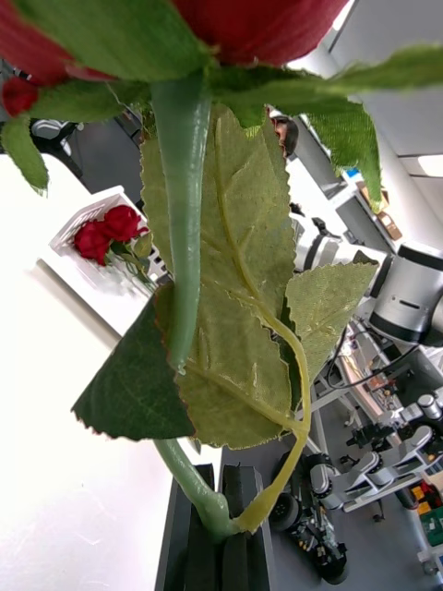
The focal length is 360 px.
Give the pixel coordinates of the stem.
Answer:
[185, 269]

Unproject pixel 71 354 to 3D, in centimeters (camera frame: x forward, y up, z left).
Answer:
(55.9, -9.1, 22.9)

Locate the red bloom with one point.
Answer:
(250, 23)

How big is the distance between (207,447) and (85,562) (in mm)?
333

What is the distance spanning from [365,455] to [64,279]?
2.173m

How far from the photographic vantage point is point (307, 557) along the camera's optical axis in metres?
2.144

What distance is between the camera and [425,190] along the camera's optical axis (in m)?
5.169

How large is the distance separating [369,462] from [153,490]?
1.991 meters

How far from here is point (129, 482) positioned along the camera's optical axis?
50.1cm

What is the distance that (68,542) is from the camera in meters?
0.388

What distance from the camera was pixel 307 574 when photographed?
2.053m

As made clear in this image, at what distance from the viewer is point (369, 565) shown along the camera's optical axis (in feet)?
9.187

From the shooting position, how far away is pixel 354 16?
416.1cm

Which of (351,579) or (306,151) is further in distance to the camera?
(306,151)

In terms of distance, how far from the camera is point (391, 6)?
12.077 ft

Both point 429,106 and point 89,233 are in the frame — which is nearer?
point 89,233

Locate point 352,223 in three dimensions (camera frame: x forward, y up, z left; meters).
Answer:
(5.295, 1.068, -1.944)

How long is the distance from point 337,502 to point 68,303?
2270 mm

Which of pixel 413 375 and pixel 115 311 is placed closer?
pixel 115 311
